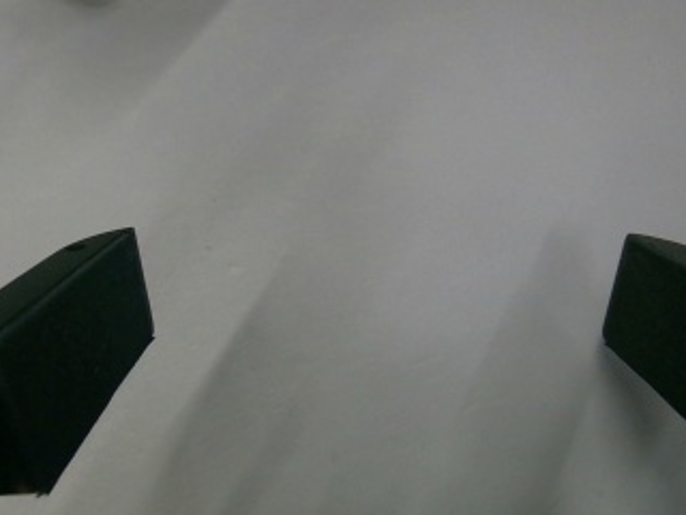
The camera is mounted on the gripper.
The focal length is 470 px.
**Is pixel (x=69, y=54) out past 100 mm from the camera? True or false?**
True.

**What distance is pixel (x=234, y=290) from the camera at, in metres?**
~0.124 m.

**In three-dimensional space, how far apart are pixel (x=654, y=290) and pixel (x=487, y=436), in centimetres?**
~4.7 cm.

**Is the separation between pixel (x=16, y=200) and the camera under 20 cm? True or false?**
True.

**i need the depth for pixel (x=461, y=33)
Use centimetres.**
~14.2 cm.

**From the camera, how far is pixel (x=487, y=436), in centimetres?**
~10.2 cm.

